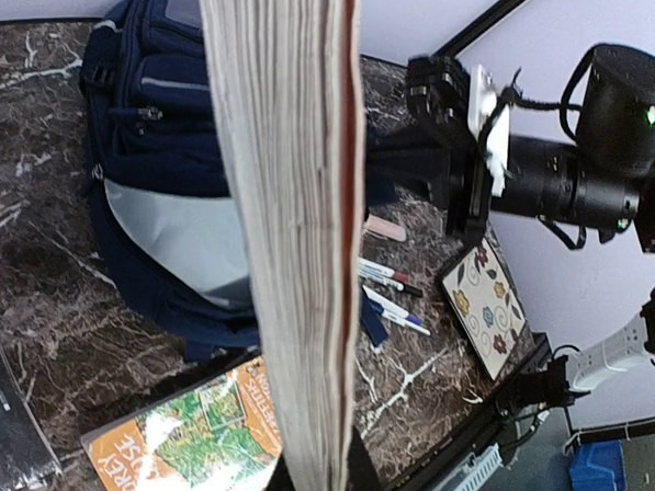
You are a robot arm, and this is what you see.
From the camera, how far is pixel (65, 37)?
35.9 centimetres
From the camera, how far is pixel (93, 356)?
28.5 centimetres
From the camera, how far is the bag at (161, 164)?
30.5 centimetres
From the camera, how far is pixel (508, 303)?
69.2 centimetres
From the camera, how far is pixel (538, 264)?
78.4 centimetres
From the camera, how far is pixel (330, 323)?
5.2 centimetres
